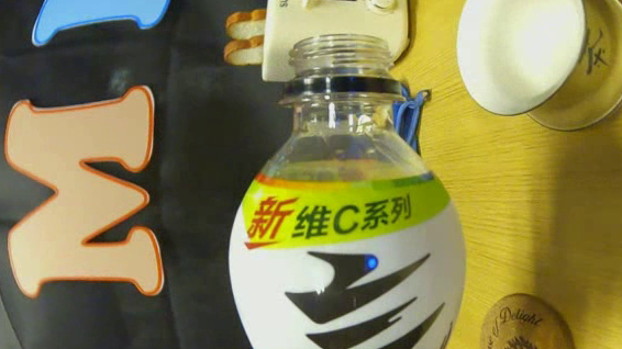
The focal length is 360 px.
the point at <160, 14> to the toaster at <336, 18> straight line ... 0.40 m
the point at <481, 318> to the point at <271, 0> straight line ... 0.46 m
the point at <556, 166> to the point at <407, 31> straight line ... 0.31 m
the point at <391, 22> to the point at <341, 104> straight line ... 0.40 m
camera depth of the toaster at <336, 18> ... 0.40 m
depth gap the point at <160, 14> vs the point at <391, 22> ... 0.17 m
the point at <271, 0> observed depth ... 0.39 m
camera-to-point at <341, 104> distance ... 0.08 m
